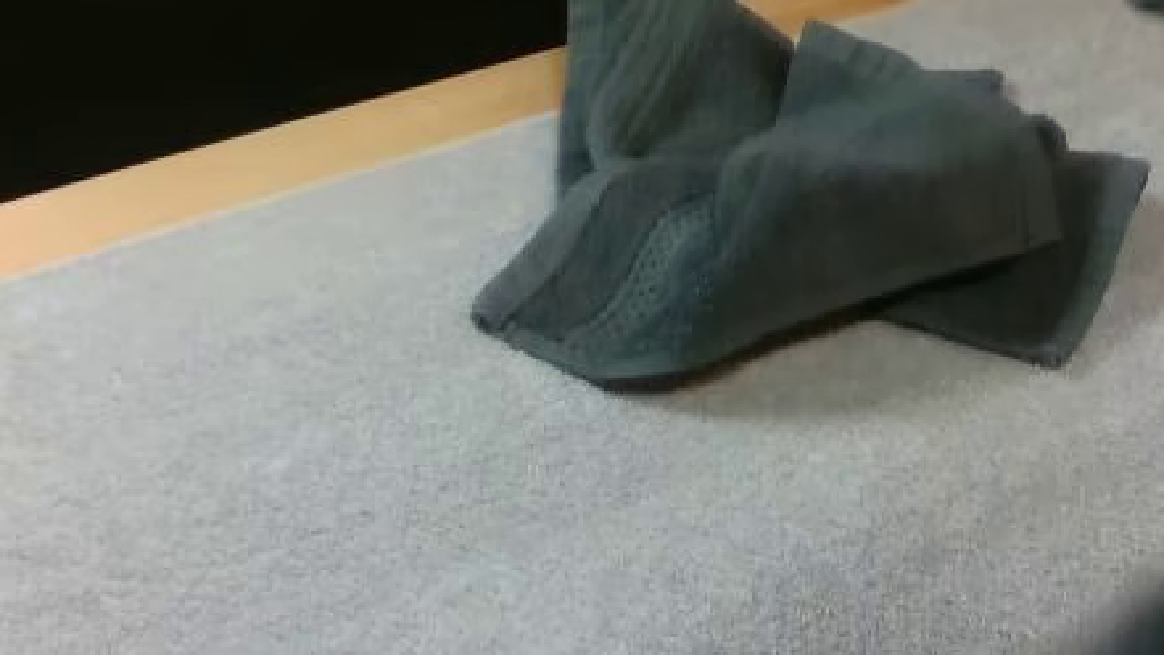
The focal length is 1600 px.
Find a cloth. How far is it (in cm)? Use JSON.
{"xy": [758, 188], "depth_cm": 59.9}
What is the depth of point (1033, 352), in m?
0.627
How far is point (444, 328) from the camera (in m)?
0.637
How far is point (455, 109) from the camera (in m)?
0.750
